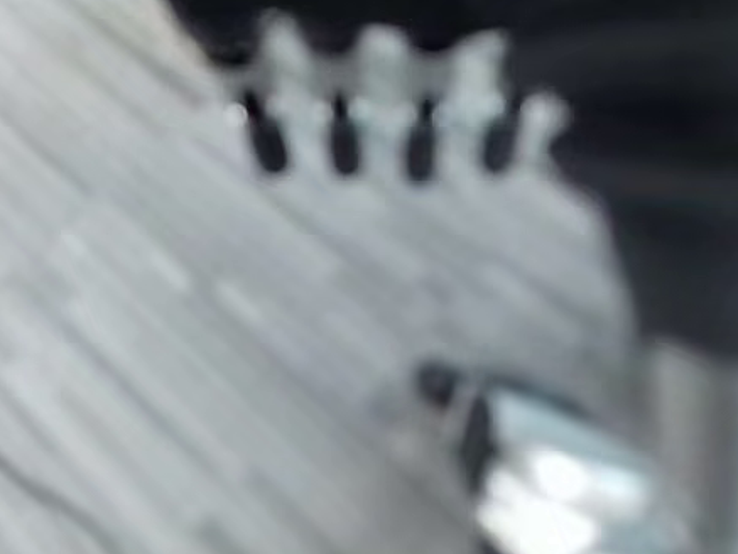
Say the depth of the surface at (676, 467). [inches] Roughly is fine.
~7 inches.

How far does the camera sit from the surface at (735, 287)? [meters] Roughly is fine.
~0.14 meters.

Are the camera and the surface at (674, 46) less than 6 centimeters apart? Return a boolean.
False

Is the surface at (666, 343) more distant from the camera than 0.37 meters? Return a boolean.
False

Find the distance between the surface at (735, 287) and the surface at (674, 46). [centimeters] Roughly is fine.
~7 centimeters.

